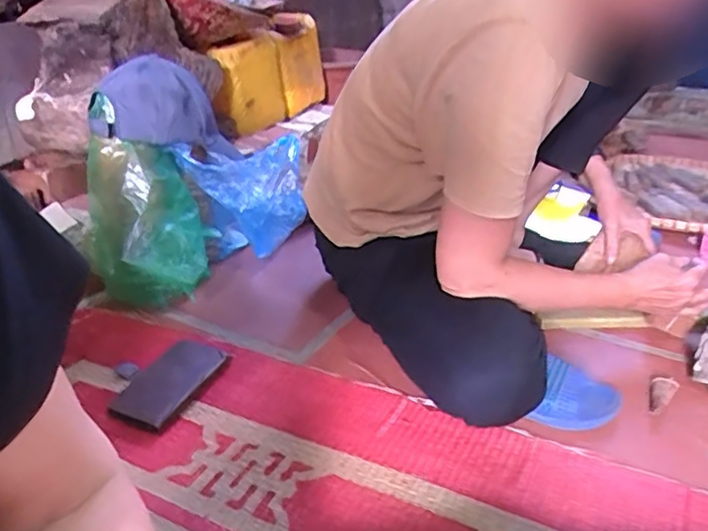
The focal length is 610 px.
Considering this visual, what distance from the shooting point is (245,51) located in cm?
118.4

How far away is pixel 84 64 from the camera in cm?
97.4

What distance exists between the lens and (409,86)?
693 millimetres

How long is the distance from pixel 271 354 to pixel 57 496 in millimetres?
535

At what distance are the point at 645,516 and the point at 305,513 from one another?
33.3cm

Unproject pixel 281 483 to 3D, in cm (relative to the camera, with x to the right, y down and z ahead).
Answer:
(-7.6, 22.8, 63.6)

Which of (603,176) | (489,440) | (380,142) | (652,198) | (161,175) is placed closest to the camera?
(489,440)

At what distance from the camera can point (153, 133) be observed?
2.770 feet

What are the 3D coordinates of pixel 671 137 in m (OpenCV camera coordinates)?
(0.849, -0.341, 1.629)

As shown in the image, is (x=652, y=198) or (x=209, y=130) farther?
(x=652, y=198)

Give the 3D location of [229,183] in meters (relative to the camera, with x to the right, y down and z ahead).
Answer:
(-0.188, -0.125, 0.924)

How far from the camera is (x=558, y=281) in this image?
2.478 feet

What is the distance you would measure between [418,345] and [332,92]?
0.858 meters

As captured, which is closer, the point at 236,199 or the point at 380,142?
the point at 380,142

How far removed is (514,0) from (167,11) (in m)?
0.696

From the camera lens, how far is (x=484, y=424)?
66.2 centimetres

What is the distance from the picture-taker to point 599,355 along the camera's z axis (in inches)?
33.87

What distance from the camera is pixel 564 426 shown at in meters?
0.703

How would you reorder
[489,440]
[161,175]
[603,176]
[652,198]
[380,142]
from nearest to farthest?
[489,440] → [380,142] → [161,175] → [603,176] → [652,198]

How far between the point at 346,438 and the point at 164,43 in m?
0.719

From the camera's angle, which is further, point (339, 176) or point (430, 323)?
point (339, 176)

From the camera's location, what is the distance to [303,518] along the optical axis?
1.975 feet

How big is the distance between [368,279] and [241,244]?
12.10 inches
